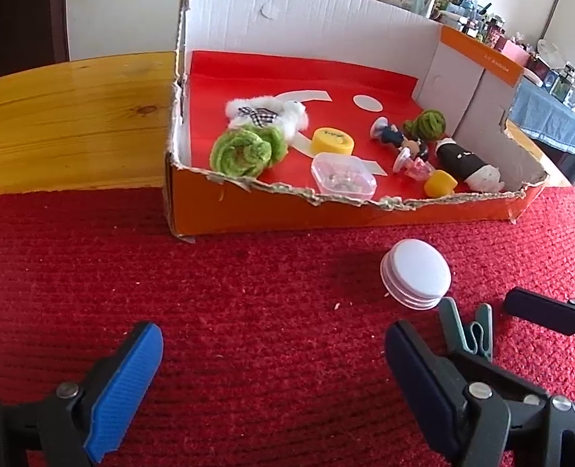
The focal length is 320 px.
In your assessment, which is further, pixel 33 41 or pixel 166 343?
pixel 33 41

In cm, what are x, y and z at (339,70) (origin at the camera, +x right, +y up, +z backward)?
(5.7, 17.3, -30.7)

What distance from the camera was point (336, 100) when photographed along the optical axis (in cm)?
29.9

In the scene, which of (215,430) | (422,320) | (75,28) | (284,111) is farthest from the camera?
(75,28)

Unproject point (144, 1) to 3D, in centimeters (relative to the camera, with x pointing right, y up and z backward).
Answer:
(-54.3, 90.9, -92.4)

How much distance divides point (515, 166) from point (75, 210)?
0.33 metres

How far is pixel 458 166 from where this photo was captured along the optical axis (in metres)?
0.23

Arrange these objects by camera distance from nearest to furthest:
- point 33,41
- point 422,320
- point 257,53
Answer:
point 422,320 → point 257,53 → point 33,41

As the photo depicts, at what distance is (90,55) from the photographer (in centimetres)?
101.6

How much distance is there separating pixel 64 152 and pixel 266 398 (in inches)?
8.27

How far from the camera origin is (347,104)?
0.980ft

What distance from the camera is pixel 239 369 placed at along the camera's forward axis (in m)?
0.12

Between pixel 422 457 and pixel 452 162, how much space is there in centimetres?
20.9

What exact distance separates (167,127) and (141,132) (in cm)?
2.0

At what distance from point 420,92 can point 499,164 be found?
145 mm

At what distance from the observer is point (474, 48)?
246 millimetres

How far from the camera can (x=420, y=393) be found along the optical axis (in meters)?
0.08

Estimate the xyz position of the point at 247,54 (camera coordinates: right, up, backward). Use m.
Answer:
(-0.036, 0.170, -0.271)

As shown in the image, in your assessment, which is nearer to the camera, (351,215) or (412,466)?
(412,466)

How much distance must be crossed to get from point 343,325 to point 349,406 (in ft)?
0.12

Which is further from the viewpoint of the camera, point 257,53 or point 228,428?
point 257,53

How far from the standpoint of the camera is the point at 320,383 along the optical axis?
0.12 meters

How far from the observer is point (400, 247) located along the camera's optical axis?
0.17m
